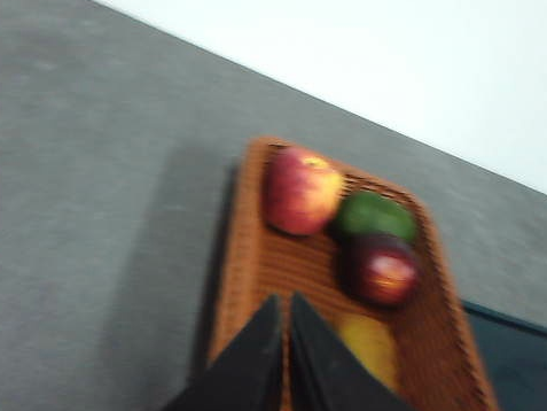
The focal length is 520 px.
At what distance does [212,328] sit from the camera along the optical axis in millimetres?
373

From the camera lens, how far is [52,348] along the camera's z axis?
0.313m

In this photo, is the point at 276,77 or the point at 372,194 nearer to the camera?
the point at 372,194

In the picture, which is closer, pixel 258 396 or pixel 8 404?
pixel 258 396

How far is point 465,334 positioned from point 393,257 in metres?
0.077

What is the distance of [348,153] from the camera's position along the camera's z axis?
0.684 m

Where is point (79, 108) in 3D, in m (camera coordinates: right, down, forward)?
(-0.186, -0.093, 0.503)

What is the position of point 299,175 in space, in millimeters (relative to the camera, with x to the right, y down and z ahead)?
(22, -26, 438)

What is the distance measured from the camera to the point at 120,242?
0.397 meters

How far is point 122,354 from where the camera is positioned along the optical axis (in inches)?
12.98

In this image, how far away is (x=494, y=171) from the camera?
2.837 ft

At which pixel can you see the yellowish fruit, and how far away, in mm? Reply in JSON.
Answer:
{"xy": [368, 347], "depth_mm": 340}

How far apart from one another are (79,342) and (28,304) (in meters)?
0.040

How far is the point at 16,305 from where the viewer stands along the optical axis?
1.063 ft

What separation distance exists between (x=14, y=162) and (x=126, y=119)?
0.135 m

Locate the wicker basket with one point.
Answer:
(255,251)

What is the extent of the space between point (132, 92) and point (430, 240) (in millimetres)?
348

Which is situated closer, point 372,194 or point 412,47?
point 372,194

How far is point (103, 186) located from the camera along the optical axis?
0.435 m
